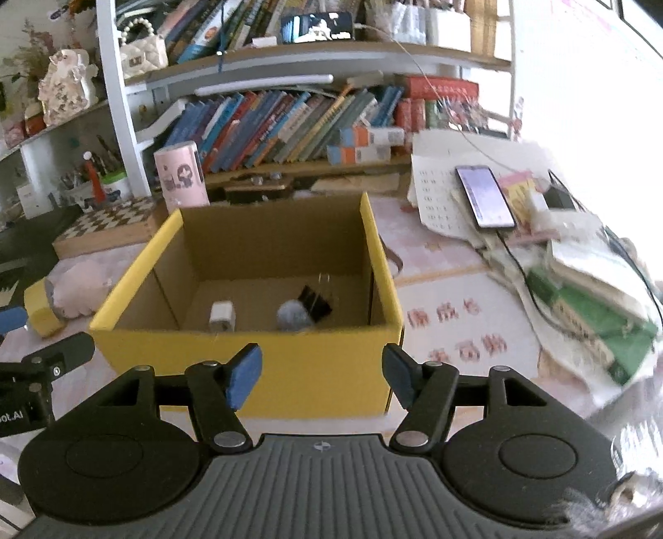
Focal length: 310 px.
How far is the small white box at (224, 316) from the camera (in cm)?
34.6
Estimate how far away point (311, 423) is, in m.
0.25
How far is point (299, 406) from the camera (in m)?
0.24
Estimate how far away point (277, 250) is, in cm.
39.3
